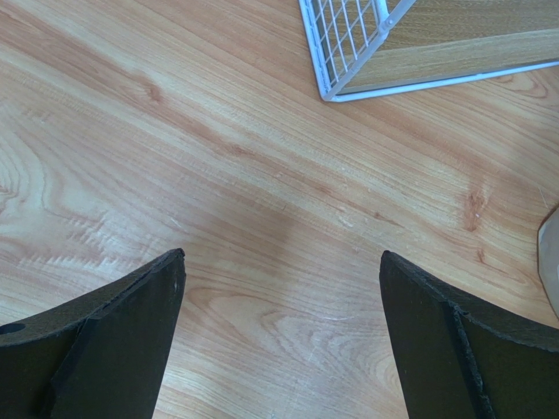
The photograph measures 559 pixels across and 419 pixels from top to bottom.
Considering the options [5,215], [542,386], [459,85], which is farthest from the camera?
[459,85]

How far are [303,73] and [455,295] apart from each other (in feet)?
0.559

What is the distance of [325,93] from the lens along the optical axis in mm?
223

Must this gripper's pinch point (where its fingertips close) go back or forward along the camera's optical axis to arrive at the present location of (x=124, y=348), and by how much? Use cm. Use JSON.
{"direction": "back", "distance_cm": 6.1}

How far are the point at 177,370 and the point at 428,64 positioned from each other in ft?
0.760

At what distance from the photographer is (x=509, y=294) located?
24.5 cm

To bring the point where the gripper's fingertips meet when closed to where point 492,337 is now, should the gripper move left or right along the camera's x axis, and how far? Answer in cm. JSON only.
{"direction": "right", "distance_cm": 4.1}

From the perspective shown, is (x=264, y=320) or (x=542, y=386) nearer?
(x=542, y=386)

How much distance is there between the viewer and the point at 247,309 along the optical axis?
21.4cm

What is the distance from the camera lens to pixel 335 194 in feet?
0.747

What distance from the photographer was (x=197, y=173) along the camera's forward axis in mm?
214

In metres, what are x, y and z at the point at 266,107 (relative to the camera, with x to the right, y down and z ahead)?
(-0.007, -0.060, 0.224)

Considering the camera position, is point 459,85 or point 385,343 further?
point 459,85

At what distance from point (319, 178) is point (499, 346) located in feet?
0.535

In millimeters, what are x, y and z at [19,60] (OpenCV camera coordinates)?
(-138, -79, 201)

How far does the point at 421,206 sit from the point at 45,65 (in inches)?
9.10

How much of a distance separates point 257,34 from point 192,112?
62 millimetres

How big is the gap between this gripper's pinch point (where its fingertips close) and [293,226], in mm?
74

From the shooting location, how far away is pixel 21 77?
201mm

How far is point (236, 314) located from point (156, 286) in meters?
0.109

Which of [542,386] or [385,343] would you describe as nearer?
[542,386]

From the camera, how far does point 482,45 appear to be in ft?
0.783

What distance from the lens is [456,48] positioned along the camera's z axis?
235 millimetres

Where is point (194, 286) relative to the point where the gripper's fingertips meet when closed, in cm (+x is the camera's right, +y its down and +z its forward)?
(-4.8, 2.2, 6.0)

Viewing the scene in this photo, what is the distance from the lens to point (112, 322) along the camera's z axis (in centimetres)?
8.1

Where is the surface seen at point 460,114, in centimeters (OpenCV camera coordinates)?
(12.0, -6.3, 24.7)

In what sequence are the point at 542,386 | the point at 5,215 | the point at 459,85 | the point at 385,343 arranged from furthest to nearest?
the point at 459,85, the point at 385,343, the point at 5,215, the point at 542,386
